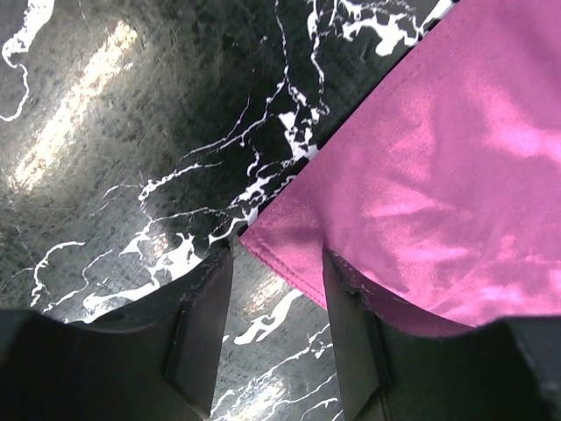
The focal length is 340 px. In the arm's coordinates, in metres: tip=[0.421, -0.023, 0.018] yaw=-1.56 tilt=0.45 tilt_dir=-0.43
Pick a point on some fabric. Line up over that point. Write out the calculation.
Fabric: at (433, 190)
Going straight down, the gripper lands at: (274, 249)
Gap right in the picture: about 0.074 m
Gap up in the picture: about 0.025 m
Picture right, in the arm's axes = (cos(yaw), sin(yaw)) = (cos(-1.56), sin(-1.56)) = (0.011, -1.000)
Picture up, in the arm's axes = (-sin(yaw), cos(yaw)) = (1.000, 0.011)
Move = gap right * picture right + gap up * picture up = 0.074 * (0.011, -1.000) + 0.025 * (1.000, 0.011) = (0.026, -0.074) m
Goal = tip + move = (0.421, -0.023) + (0.026, -0.074) = (0.447, -0.097) m
Length of the move = sqrt(0.026^2 + (-0.074)^2) = 0.078 m
Lined up before the move (within 0.02 m)? 0.078 >= 0.02, so no
